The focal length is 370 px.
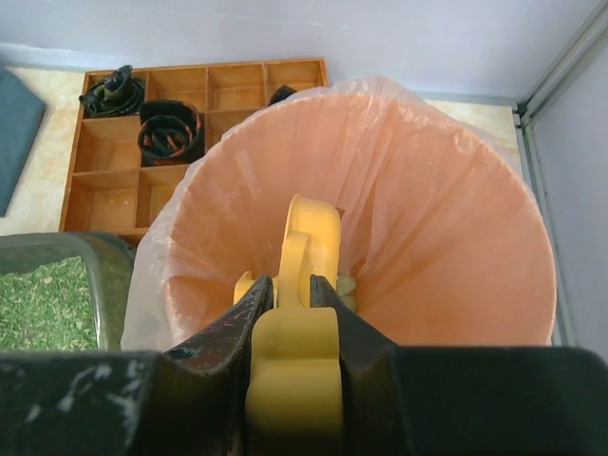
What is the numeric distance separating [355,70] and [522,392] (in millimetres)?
619

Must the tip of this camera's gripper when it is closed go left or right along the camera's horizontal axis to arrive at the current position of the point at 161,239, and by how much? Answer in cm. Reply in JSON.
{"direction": "left", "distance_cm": 8.1}

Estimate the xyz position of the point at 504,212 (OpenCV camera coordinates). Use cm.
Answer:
(13.5, -1.3, 24.9)

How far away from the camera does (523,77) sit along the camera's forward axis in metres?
0.57

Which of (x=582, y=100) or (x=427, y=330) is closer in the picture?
(x=427, y=330)

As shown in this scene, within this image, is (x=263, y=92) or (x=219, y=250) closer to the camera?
(x=219, y=250)

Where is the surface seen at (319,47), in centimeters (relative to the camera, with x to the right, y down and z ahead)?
(2.4, -27.4, 55.1)

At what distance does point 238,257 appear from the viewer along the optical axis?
0.31 meters

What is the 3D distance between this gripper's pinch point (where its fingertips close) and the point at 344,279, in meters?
0.29

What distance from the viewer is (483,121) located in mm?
582

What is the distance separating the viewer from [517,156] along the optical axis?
1.840ft

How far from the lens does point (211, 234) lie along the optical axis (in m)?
0.27

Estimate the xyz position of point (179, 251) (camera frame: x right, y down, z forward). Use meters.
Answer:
(-0.075, 0.012, 0.224)

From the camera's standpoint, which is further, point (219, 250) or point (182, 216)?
point (219, 250)

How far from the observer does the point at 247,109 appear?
0.51m

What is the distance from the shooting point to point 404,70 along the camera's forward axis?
577 millimetres

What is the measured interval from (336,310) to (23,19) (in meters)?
0.70

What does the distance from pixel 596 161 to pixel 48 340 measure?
69.2cm

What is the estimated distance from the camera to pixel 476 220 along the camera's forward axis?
269 mm

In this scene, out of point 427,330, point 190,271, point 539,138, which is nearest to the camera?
point 190,271

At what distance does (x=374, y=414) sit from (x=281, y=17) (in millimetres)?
573

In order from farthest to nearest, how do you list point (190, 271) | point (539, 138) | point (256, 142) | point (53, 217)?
point (539, 138), point (53, 217), point (256, 142), point (190, 271)

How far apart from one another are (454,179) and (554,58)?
42.0 cm

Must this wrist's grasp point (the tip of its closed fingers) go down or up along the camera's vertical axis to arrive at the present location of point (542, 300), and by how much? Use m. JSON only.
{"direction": "down", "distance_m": 0.020}

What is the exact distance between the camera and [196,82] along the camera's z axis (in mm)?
553

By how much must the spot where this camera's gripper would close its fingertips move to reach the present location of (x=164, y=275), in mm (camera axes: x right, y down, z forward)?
(-76, 5, 63)

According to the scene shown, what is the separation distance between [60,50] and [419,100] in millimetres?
610
